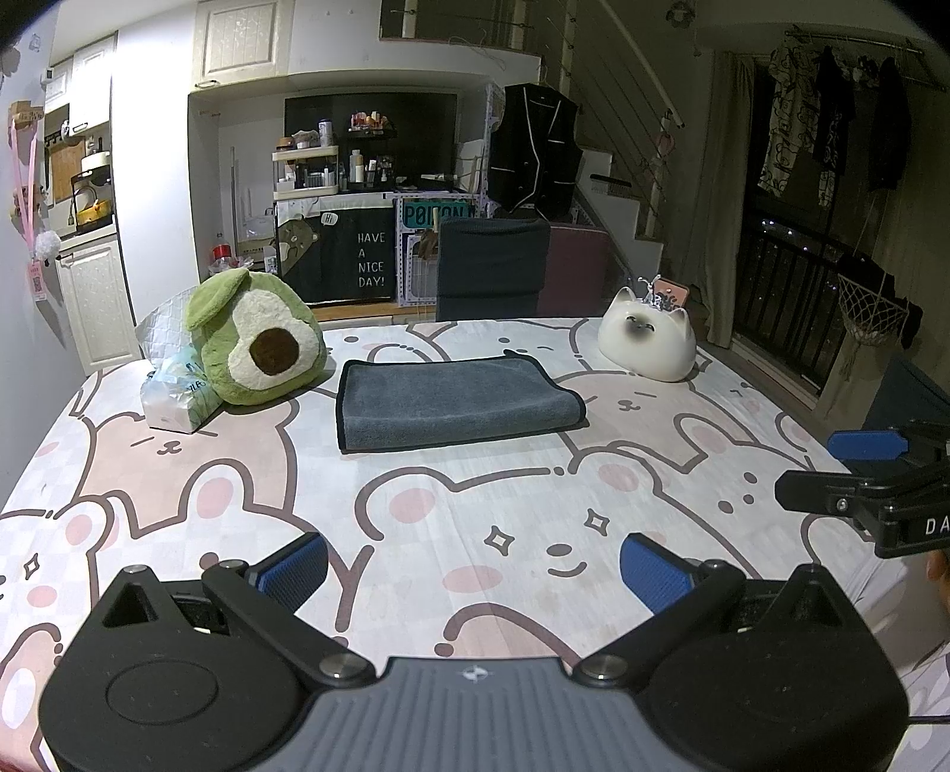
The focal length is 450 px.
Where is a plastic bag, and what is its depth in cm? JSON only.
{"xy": [179, 398], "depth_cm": 46.2}
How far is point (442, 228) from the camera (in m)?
1.25
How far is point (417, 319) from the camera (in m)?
2.27
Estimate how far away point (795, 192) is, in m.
1.99
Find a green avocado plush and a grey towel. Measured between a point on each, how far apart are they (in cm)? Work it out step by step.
Green avocado plush: pixel (259, 341), depth ≈ 51.5 cm
Grey towel: pixel (427, 403), depth ≈ 55.7 cm
Offset in the image plane ≈ 23.1 cm
Depth offset = 55.7 − 51.5 = 4.2 cm
Total distance = √(offset in the image plane² + depth offset²) = √(23.1² + 4.2²) = 23.5 cm
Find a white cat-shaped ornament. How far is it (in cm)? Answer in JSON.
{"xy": [651, 341], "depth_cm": 65.2}
